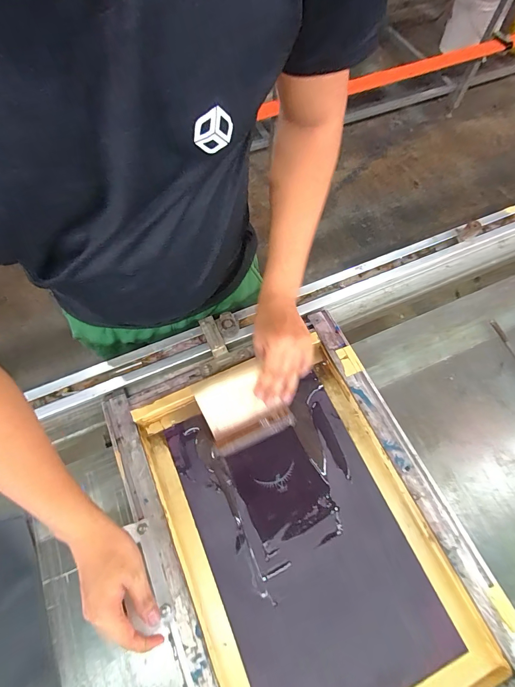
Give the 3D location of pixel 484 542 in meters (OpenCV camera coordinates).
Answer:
(0.308, 0.270, 0.461)

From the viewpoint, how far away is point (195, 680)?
0.387 metres

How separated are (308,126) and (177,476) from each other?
489 millimetres

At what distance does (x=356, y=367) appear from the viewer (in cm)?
54.6

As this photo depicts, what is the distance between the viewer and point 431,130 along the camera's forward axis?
5.944ft

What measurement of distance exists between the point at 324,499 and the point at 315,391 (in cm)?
16.1

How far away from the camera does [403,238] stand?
164.8 cm

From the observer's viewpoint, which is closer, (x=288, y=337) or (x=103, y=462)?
(x=288, y=337)

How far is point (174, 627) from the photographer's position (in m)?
0.407

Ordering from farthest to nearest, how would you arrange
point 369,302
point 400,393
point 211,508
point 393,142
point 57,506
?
1. point 393,142
2. point 369,302
3. point 400,393
4. point 211,508
5. point 57,506

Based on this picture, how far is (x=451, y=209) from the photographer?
1755 mm

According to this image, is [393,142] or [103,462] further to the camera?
[393,142]

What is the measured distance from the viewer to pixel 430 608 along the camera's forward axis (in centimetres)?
43.3

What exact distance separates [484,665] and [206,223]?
1.947 feet

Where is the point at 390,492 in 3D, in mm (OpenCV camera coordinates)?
(192, 215, 490)

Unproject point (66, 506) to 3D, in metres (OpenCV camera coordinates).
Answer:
(-0.201, 0.171, 0.357)

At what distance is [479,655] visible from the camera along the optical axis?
40.5cm

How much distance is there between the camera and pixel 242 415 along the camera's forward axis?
489mm

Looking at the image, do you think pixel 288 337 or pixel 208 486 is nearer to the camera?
pixel 288 337

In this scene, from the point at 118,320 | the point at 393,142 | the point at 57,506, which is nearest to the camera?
the point at 57,506

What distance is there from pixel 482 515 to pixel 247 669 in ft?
1.210

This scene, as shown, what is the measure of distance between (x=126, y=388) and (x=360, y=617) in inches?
17.96

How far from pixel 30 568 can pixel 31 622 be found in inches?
2.37
